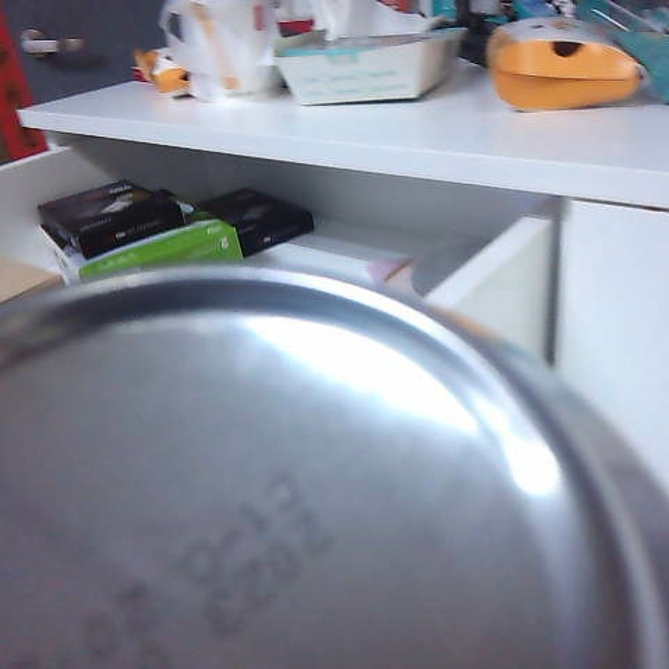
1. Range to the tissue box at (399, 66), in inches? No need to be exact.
19 in
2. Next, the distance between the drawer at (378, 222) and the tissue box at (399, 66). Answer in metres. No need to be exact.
0.19 m
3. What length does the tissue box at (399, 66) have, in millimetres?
139 mm
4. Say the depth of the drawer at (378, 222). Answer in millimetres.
655 mm
